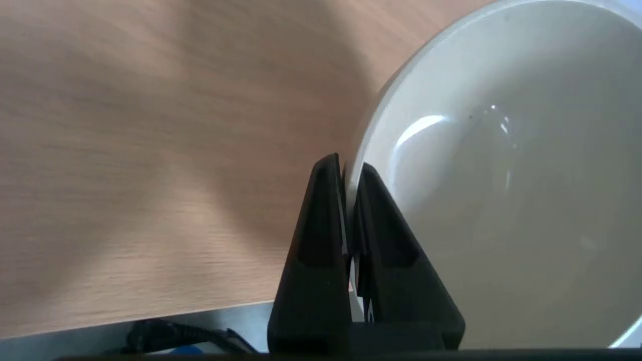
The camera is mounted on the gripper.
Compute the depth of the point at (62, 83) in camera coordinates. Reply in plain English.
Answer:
Relative to the camera, the point at (62, 83) sits at a depth of 103 millimeters.
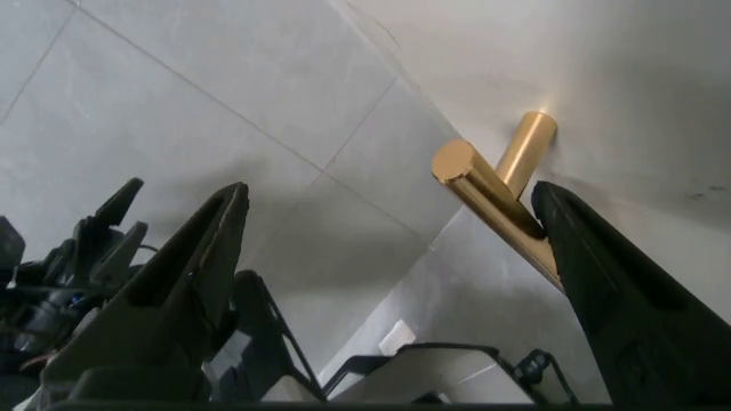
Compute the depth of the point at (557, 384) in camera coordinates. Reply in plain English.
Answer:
Relative to the camera, the point at (557, 384) sits at a depth of 551 millimeters.
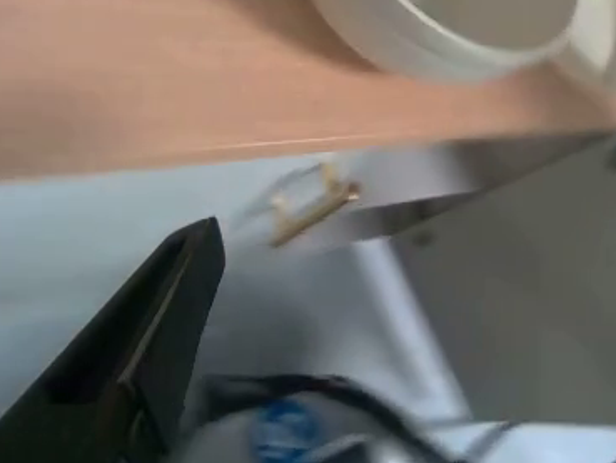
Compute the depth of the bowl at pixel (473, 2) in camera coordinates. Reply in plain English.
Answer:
Relative to the camera, the bowl at pixel (473, 2) sits at a depth of 270 millimeters.
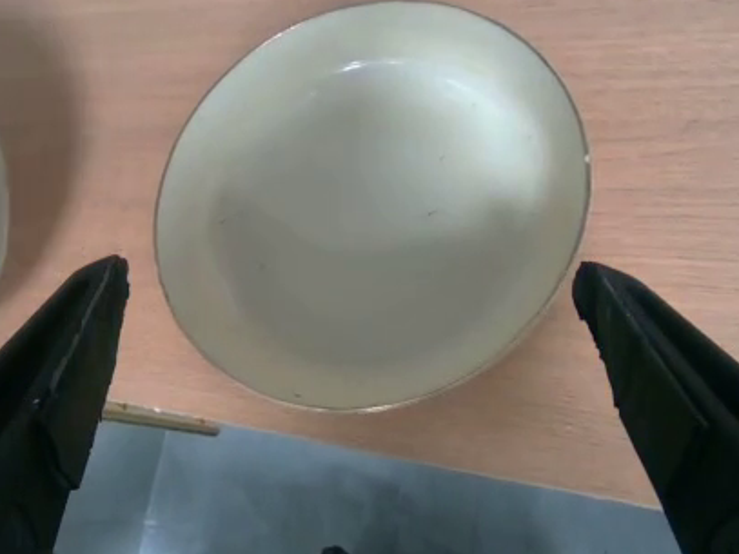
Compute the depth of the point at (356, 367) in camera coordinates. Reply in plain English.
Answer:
Relative to the camera, the point at (356, 367) sits at a depth of 207 millimeters.
